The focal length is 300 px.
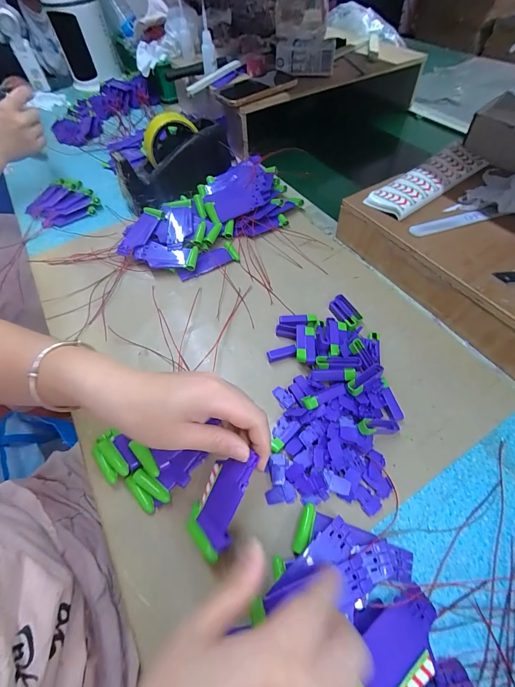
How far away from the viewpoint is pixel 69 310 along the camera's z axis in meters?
0.409

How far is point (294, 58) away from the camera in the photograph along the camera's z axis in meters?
0.557

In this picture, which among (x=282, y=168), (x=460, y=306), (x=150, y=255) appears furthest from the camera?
(x=282, y=168)

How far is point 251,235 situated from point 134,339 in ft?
0.759

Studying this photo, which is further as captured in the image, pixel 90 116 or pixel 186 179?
pixel 90 116

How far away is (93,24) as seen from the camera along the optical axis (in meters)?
0.755

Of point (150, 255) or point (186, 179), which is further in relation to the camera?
point (186, 179)

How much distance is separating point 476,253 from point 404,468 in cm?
24.9

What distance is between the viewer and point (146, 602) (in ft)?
0.776

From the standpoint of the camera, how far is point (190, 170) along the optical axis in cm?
55.9

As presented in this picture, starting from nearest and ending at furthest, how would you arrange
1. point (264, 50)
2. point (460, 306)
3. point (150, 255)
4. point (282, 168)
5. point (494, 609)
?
1. point (494, 609)
2. point (460, 306)
3. point (150, 255)
4. point (282, 168)
5. point (264, 50)

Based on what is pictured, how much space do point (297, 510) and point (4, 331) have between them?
30.7 cm

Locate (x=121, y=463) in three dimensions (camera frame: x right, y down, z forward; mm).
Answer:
(-123, 108, 274)

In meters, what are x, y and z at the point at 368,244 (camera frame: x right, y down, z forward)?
(0.150, -0.134, 0.411)

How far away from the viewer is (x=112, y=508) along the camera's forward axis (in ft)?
0.908

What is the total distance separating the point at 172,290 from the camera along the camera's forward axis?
420 millimetres

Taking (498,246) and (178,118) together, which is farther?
(178,118)

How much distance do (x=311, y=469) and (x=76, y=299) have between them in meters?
0.371

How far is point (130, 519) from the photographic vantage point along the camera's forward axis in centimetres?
27.1

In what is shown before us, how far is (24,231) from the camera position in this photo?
510mm

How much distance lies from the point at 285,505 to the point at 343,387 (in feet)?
0.398

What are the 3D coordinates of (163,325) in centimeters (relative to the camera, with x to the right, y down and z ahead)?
(-12.0, -2.3, 38.6)

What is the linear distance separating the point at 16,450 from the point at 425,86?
144.5 centimetres
